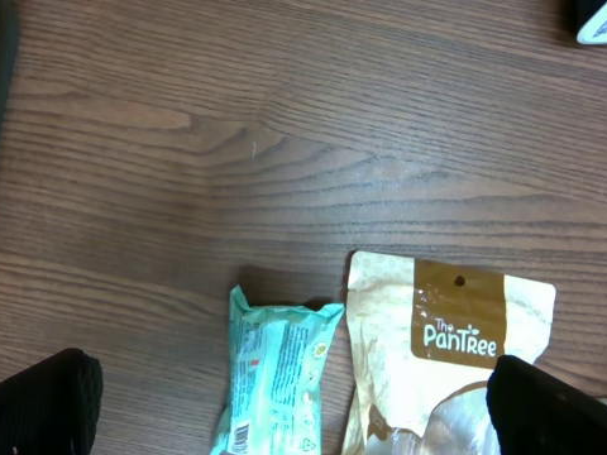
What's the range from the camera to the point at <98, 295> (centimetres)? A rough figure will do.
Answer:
29 centimetres
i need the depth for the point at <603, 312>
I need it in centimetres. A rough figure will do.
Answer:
31 centimetres
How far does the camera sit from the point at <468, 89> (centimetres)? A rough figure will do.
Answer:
29 centimetres
